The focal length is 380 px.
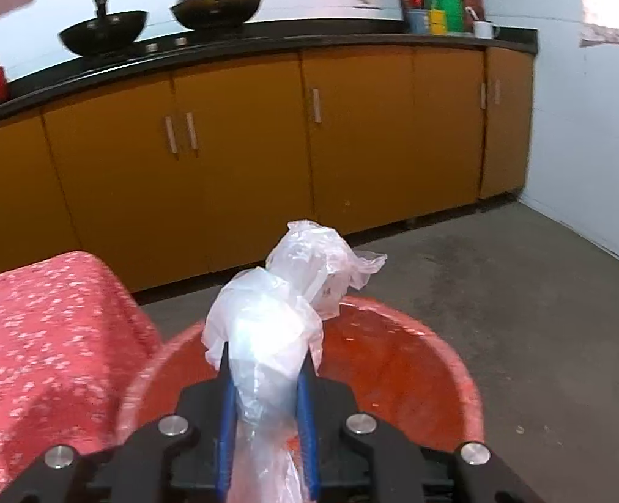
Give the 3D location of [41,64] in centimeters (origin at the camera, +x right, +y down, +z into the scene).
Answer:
(-104.9, -77.5, 108.3)

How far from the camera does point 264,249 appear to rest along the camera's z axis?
124.4cm

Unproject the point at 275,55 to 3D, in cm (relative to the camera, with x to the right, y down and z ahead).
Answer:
(-8.4, -56.2, 96.7)

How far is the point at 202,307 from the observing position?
1.146 meters

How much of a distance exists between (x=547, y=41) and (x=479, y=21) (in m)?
0.327

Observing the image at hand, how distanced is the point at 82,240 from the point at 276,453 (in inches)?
43.35

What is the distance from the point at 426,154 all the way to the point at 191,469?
1.401 meters

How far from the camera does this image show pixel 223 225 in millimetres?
1142

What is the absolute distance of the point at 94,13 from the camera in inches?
42.87

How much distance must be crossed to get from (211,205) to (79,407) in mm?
897

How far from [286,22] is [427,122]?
75.4 cm

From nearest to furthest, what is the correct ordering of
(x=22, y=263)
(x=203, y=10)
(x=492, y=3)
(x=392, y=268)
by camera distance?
(x=22, y=263) → (x=203, y=10) → (x=392, y=268) → (x=492, y=3)

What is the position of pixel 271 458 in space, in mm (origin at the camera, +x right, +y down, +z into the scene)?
(-10, 60, 96)

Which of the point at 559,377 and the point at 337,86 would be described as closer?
the point at 559,377

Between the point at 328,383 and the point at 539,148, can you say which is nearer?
the point at 328,383

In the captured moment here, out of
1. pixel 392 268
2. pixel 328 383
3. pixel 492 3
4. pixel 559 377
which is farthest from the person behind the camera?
pixel 492 3

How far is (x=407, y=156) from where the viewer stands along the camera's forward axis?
129.4 cm

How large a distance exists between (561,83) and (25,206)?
81.14 inches

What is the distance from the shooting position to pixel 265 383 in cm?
9.7

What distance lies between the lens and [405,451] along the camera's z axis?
6.9 centimetres

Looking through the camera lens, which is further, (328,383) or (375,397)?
(375,397)

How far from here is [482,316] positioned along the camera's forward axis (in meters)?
1.030

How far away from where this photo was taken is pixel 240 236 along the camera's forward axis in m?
1.187
